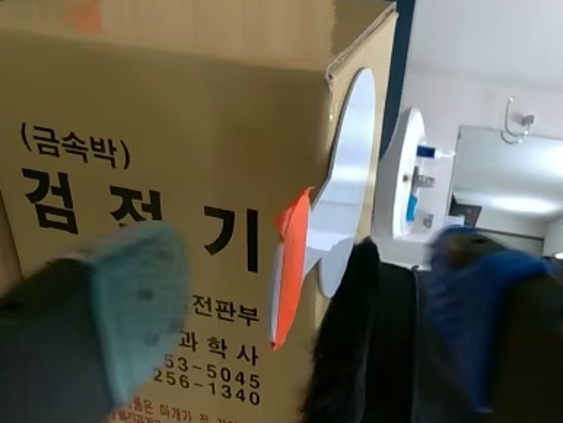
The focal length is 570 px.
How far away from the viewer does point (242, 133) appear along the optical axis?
14.7 centimetres

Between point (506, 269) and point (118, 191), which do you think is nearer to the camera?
point (506, 269)

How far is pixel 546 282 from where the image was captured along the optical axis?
103 mm

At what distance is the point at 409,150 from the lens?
233.4 cm

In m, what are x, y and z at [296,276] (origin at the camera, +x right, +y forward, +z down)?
(0.004, 0.142, 0.016)

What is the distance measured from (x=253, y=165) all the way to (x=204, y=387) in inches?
3.48

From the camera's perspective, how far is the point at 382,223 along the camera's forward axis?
2.303 meters

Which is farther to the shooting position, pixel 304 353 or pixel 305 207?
pixel 304 353

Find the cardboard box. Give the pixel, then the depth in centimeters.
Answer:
[136, 117], 15.6 centimeters

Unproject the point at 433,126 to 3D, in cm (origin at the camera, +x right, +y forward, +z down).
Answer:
(69.8, 256.7, -39.2)

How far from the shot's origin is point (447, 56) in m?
2.322

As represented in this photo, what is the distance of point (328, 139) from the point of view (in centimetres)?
14.3

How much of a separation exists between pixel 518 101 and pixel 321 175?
2567 mm

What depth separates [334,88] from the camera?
138 millimetres

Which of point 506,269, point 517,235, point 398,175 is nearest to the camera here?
point 506,269

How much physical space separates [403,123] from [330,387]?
2134 mm

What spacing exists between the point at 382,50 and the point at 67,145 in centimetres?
10.4

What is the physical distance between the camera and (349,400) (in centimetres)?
19.0
